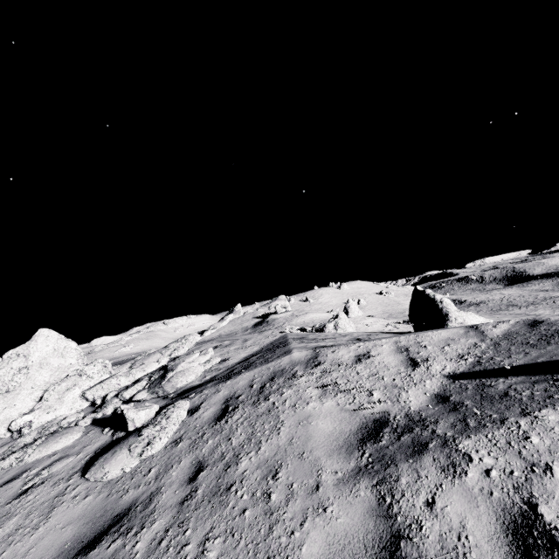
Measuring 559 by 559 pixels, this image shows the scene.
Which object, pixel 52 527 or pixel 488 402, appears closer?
pixel 488 402

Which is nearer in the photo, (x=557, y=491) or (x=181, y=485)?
(x=557, y=491)

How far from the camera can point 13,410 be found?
9578mm

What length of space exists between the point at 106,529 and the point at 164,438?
5.10 ft

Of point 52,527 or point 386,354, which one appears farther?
point 386,354

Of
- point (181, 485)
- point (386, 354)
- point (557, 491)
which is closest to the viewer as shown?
point (557, 491)

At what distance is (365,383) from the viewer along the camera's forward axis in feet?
17.7

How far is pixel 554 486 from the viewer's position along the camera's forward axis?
8.57 feet

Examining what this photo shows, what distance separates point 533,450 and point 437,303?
29.8 feet

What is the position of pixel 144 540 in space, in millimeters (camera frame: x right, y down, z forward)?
(-1745, 3372, 3615)

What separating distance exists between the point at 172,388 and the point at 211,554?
511 cm

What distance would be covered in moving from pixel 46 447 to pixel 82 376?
3371mm

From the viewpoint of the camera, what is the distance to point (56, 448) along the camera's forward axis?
689 centimetres

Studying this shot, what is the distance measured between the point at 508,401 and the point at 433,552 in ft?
7.82

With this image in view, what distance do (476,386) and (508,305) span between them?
95.4 metres

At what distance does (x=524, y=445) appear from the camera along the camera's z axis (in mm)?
3049

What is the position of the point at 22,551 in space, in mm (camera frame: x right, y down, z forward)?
(-3843, 4065, 4176)

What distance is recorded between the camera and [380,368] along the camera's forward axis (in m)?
5.88

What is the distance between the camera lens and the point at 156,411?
7.07 m

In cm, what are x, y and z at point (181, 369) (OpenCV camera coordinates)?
(-292, 269, 830)

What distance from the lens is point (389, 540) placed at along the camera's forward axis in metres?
2.63

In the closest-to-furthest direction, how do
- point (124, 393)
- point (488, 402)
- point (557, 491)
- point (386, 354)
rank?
point (557, 491) → point (488, 402) → point (386, 354) → point (124, 393)

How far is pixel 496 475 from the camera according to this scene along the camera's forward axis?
2857 mm
